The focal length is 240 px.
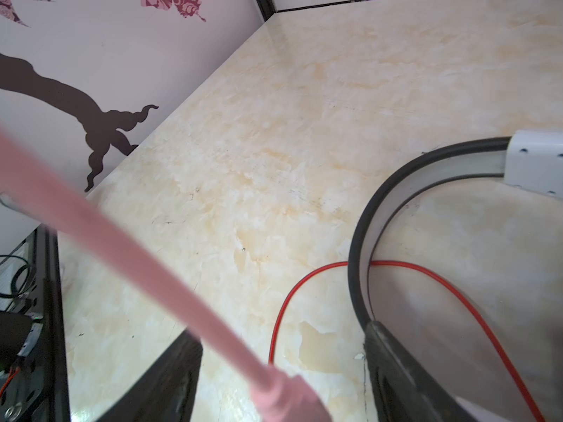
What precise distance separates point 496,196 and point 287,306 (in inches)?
7.43

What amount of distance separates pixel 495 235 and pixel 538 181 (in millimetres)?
42

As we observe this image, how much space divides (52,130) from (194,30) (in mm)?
379

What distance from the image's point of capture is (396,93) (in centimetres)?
28.4

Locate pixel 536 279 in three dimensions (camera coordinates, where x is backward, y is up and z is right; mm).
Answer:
(-153, -40, 163)

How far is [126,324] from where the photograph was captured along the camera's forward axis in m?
0.279

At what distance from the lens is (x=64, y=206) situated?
0.043m

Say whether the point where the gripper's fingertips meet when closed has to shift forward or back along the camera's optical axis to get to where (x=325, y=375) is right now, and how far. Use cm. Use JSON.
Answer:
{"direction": "forward", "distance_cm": 8.0}

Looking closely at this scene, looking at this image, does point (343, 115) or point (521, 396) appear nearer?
point (521, 396)

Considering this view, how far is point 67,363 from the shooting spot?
0.287m

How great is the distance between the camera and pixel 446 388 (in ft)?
0.482

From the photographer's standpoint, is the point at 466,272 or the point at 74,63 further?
the point at 74,63

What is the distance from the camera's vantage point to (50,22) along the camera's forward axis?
0.420 m

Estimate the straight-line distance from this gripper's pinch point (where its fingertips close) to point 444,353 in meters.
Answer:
0.126

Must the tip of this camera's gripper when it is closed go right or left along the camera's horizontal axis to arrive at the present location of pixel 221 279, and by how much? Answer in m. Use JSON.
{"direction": "left", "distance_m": 0.063}

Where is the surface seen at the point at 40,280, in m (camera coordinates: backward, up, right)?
(-0.387, -0.105, -0.388)

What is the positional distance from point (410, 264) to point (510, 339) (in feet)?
0.212

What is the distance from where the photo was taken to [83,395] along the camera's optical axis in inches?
10.05

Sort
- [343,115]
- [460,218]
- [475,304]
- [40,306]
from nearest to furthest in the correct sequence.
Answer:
[475,304], [460,218], [343,115], [40,306]

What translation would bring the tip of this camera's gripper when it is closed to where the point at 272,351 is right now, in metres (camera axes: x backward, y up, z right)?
(-0.101, -0.060, -0.007)

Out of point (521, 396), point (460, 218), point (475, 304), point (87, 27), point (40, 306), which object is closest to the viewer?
point (521, 396)

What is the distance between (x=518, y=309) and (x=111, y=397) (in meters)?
0.346

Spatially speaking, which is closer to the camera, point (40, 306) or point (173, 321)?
point (173, 321)

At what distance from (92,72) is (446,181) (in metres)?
0.658

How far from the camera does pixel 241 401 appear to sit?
0.190 m

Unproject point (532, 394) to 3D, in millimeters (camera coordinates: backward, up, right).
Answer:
(-132, -92, 135)

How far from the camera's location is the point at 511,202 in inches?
7.05
